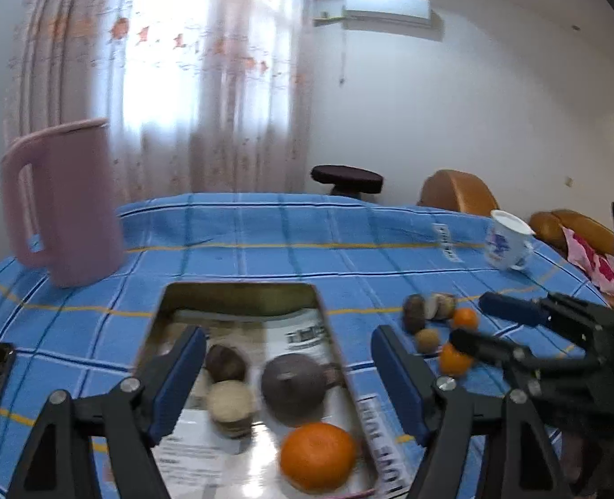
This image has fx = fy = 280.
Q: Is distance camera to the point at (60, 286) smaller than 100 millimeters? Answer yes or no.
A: no
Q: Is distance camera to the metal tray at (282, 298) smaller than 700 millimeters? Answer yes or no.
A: yes
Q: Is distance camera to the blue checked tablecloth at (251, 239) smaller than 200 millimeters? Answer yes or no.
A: no
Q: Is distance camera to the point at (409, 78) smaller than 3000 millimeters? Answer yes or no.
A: yes
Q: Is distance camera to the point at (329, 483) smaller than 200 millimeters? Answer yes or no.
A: yes
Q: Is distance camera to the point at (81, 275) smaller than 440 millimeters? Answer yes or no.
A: yes
